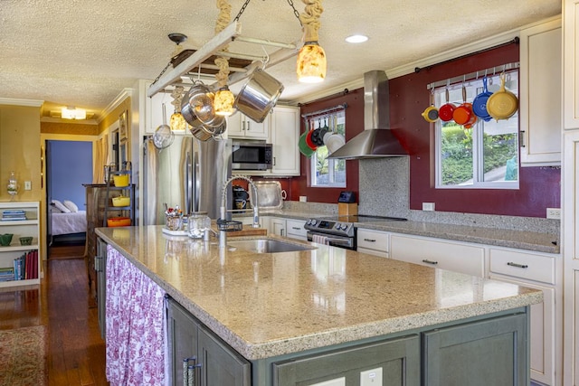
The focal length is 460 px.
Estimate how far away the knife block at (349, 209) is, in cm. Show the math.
Edge pixels: (337, 209), (358, 209)
Actual span: about 22.1 cm
Span in the image = 358 - 337 = 21 px
Distance from the camera = focal length * actual span / span in the image = 460 * 22.1 / 21 = 484.1 cm
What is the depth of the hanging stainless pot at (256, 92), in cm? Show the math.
Edge pixels: (272, 76), (245, 116)
Actual span: about 24.2 cm
Span in the image = sqrt((272 - 245)^2 + (116 - 76)^2) = 48 px
Distance from the camera = focal length * actual span / span in the image = 460 * 24.2 / 48 = 231.9 cm
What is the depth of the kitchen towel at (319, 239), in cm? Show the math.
Edge pixels: (311, 237), (329, 241)
Actual span: about 16.6 cm
Span in the image = sqrt((329 - 311)^2 + (241 - 237)^2) = 18 px
Distance from the camera = focal length * actual span / span in the image = 460 * 16.6 / 18 = 424.2 cm
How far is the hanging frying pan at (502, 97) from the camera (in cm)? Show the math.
Edge pixels: (503, 72), (503, 120)
Actual span: about 34.0 cm
Span in the image = 120 - 72 = 48 px
Distance from the camera = focal length * actual span / span in the image = 460 * 34.0 / 48 = 325.8 cm
